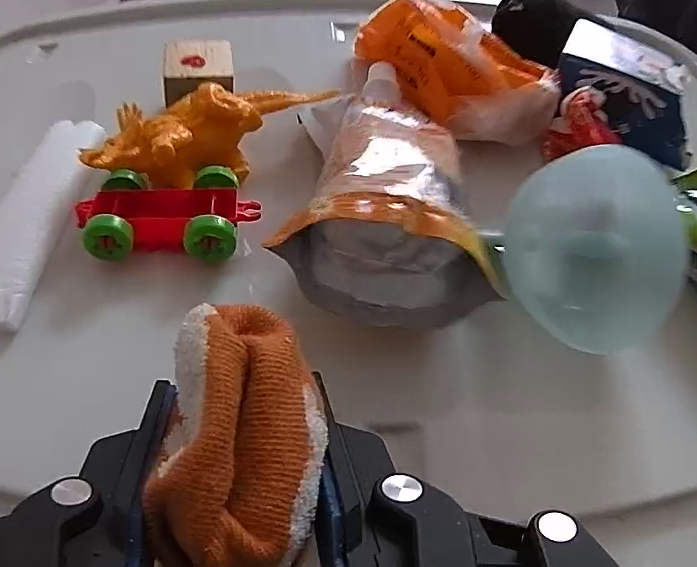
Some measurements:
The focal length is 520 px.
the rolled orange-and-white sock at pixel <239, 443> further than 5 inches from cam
no

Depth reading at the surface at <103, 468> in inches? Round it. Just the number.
3

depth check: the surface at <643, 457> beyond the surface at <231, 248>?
no

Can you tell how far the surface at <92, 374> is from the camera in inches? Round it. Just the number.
6

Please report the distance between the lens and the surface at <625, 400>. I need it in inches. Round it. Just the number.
6

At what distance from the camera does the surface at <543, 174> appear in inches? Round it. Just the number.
6

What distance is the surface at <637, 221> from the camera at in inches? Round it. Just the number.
5

